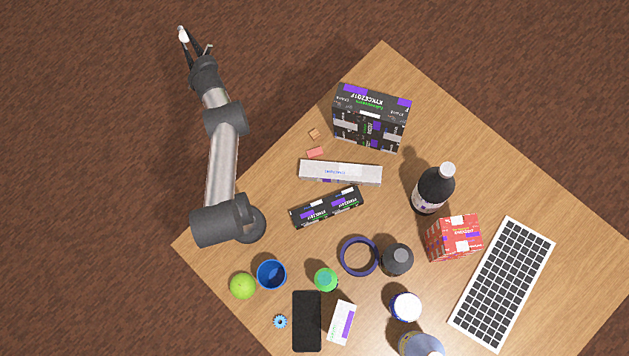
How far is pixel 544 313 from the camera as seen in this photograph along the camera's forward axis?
3.751 ft

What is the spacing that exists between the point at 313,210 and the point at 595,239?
686 mm

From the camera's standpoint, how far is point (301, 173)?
123.2cm

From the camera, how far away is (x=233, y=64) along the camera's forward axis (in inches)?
94.94

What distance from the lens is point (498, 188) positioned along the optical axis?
122.6cm

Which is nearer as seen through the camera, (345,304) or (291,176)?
(345,304)

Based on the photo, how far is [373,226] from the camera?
1.223 meters

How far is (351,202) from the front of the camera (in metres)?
1.206

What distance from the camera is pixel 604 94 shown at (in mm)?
2239

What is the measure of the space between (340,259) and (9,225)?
6.122ft

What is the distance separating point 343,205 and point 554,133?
145.5cm

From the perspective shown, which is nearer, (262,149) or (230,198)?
(230,198)

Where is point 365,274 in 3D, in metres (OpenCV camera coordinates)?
(0.120, 0.226, 1.148)

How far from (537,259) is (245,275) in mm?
696

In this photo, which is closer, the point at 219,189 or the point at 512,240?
the point at 219,189

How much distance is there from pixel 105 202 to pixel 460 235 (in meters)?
1.811

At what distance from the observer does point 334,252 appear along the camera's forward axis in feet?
3.982

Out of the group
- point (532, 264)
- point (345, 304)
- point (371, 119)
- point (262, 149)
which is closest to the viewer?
point (345, 304)

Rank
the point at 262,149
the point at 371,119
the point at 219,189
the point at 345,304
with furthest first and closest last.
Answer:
1. the point at 262,149
2. the point at 371,119
3. the point at 345,304
4. the point at 219,189

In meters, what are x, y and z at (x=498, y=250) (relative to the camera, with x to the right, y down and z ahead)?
(0.443, 0.174, 1.171)

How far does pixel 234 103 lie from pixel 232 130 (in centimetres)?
5.9

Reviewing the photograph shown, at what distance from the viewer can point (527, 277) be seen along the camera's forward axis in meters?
1.150

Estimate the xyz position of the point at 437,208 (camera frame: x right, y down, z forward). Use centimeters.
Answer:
(28.5, 7.0, 113.2)
